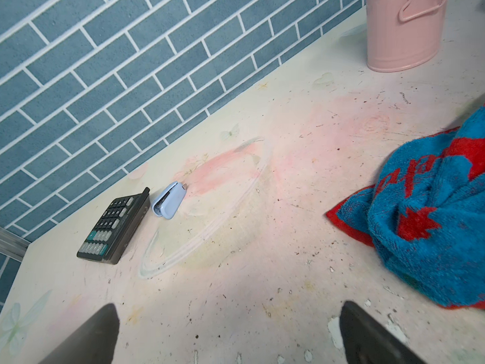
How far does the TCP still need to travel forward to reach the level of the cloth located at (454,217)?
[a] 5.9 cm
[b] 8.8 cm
a
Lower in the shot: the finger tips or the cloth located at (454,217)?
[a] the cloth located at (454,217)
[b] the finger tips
b
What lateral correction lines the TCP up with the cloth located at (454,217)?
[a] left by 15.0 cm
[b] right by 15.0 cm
b
